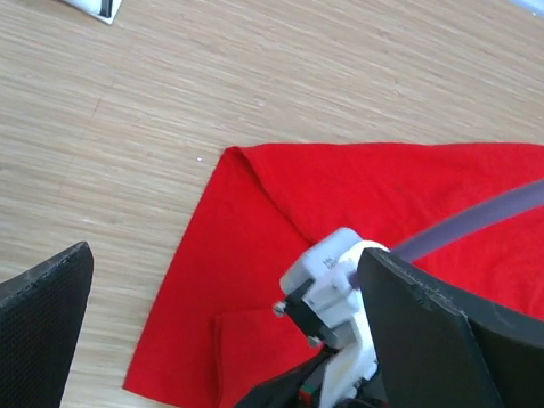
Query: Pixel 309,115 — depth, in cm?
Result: It's roughly 48.9 centimeters from the lens.
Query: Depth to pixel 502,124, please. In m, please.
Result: That's 0.616 meters.
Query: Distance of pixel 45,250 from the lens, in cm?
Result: I'd estimate 34.4 centimeters.
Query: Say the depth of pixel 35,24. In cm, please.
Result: Approximately 39.2 centimeters.
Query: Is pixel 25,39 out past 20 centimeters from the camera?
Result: yes
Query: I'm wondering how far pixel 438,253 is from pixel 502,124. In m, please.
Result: roughly 0.233 meters
